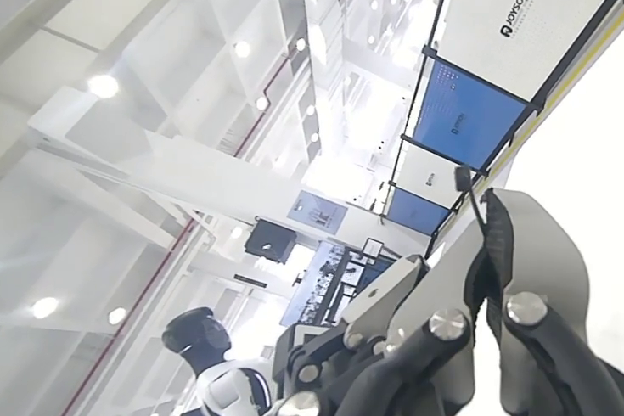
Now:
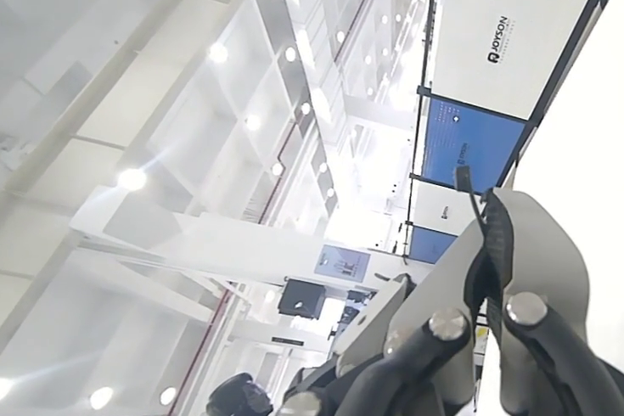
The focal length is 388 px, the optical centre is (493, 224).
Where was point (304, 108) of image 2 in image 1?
[299, 43]
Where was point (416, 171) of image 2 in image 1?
[408, 132]
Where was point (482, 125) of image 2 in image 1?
[483, 98]
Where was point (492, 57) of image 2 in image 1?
[505, 30]
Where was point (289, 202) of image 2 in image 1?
[269, 140]
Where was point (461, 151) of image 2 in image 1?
[457, 120]
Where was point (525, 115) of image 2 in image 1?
[527, 96]
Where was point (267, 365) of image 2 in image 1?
[225, 300]
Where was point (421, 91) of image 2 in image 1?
[426, 51]
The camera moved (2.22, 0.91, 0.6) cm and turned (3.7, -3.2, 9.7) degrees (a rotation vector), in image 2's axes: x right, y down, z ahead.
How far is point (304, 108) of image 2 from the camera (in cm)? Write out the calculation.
In image 1: (299, 43)
Lens distortion: small
Without the rotation = (299, 43) rotated by (-3.7, 3.2, -9.7) degrees = (306, 108)
Shift in x = 306 - 304 = 2 px, too small to triangulate
Depth by eye ~ 694.1 cm
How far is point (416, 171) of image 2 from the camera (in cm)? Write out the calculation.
In image 1: (408, 132)
Lens distortion: small
Without the rotation = (408, 132) rotated by (-3.7, 3.2, -9.7) degrees = (419, 172)
Shift in x = 419 - 416 = 3 px, too small to triangulate
Depth by eye ~ 384.8 cm
